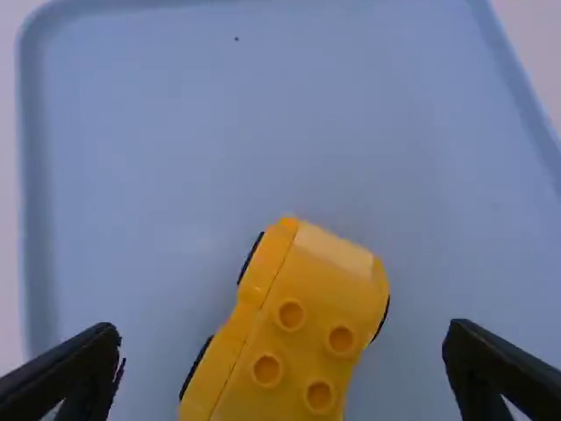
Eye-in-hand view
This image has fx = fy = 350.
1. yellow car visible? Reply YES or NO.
YES
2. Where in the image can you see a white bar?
No white bar in view, so I can't say.
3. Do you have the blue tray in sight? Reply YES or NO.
YES
